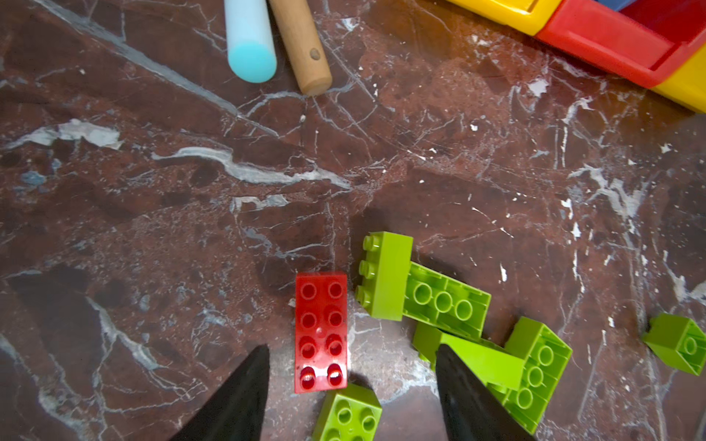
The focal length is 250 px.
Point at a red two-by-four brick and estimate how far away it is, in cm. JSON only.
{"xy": [322, 288], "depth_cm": 15.3}
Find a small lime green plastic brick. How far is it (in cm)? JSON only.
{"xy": [349, 417], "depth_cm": 14.9}
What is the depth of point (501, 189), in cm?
20.6
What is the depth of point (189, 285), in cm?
15.5
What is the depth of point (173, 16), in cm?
16.3
